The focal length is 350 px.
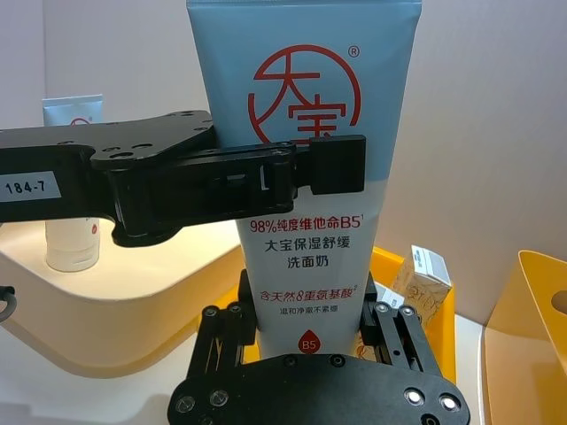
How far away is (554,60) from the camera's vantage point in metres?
0.353

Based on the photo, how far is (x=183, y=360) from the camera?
29.3 centimetres

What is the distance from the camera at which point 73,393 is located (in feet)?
0.811

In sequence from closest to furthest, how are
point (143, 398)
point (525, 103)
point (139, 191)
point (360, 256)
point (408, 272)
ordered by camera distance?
1. point (139, 191)
2. point (360, 256)
3. point (143, 398)
4. point (408, 272)
5. point (525, 103)

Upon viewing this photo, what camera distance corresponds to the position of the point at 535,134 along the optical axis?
1.230 feet

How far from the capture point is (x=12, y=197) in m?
0.105

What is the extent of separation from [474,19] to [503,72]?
65 millimetres

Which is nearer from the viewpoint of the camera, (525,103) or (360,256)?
(360,256)

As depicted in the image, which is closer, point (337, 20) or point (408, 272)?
point (337, 20)

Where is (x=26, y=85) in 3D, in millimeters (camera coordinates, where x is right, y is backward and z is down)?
(-496, -661, -244)

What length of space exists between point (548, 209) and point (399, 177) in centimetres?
16.7

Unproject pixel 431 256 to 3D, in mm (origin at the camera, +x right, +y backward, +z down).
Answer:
(147, -351, 44)

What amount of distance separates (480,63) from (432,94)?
0.056 metres

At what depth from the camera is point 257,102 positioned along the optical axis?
0.378 ft

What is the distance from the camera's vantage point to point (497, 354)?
342mm

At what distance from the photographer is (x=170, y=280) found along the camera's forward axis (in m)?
0.386

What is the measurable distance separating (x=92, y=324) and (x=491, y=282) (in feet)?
1.441

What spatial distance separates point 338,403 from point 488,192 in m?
0.387

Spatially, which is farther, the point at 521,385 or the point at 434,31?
the point at 434,31

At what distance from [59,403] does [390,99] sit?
285mm

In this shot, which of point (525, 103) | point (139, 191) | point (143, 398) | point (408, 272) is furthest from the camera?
point (525, 103)

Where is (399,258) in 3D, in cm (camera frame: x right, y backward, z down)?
(13.3, -40.7, 5.4)

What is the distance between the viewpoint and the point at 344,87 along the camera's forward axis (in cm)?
11.4
